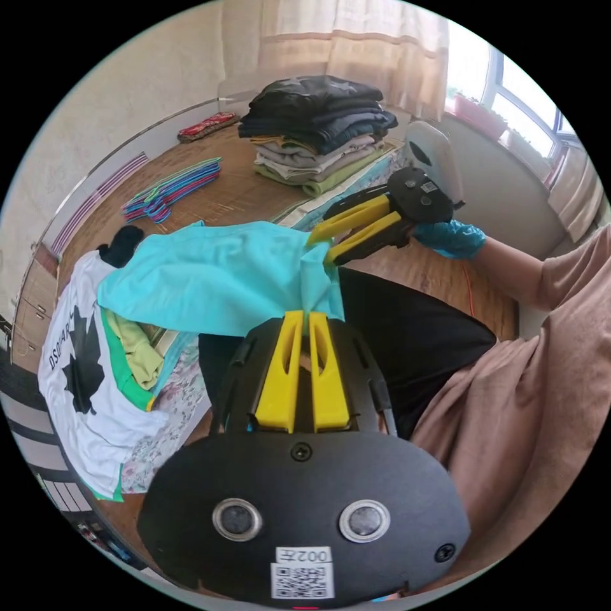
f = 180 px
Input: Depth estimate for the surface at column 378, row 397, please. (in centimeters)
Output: Looks like 6.7 centimeters.
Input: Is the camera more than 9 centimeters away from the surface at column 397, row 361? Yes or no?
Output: Yes.
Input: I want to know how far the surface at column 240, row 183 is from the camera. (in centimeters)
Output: The camera is 54.3 centimeters from the surface at column 240, row 183.
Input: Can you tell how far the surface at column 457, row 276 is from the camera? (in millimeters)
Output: It's about 1054 millimeters away.
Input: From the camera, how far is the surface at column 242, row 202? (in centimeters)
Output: 48.1 centimeters or so.
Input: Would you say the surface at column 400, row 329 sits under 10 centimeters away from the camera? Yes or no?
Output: No.
